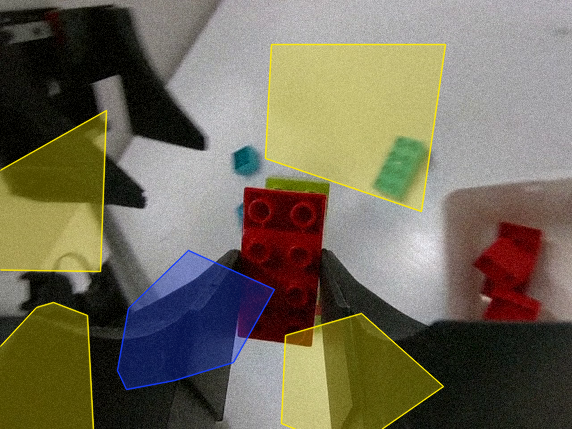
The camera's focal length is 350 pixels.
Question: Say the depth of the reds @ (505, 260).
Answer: ~25.9 cm

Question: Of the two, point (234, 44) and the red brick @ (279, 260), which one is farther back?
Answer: point (234, 44)

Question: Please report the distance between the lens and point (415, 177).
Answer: ~37.2 cm

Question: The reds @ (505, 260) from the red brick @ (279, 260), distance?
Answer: ~20.4 cm

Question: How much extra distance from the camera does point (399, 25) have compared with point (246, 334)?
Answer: ~29.7 cm

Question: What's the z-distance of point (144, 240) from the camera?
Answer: ~60.8 cm

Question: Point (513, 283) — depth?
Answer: ~25.6 cm

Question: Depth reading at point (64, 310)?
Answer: ~47.8 cm

